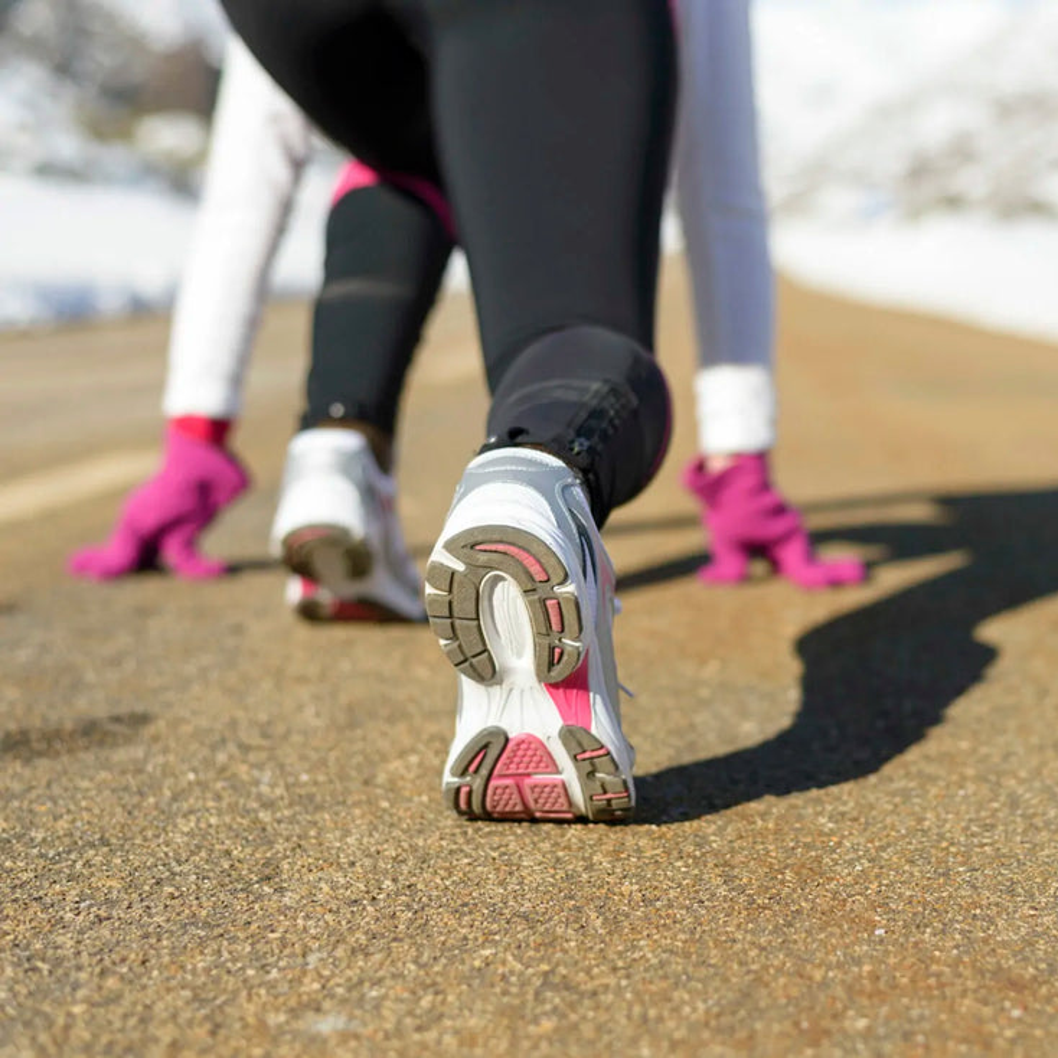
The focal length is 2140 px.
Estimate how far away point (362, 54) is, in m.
1.29
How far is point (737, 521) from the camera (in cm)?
164.4
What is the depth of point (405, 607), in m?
1.51
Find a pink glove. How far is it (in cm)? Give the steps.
Location: (758, 526)
Edge pixels: (686, 470), (833, 585)
Apparent size = √((833 − 686)² + (585 − 470)²) = 187 px
Actual size ≈ 14.4 cm
Distance from the camera = focal length × actual size / apparent size = 2140 × 14.4 / 187 = 164.8 cm
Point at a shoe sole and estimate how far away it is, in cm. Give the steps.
Location: (555, 656)
Edge pixels: (479, 525), (552, 820)
Apparent size = √((552 − 479)² + (820 − 525)²) = 304 px
Actual size ≈ 15.3 cm
Distance from the camera = focal length × actual size / apparent size = 2140 × 15.3 / 304 = 107.7 cm
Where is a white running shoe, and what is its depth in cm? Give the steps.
Location: (529, 646)
Edge pixels: (508, 449), (549, 818)
Apparent size = √((549 − 508)² + (818 − 449)²) = 371 px
Actual size ≈ 18.7 cm
Distance from the camera = focal length × actual size / apparent size = 2140 × 18.7 / 371 = 107.9 cm
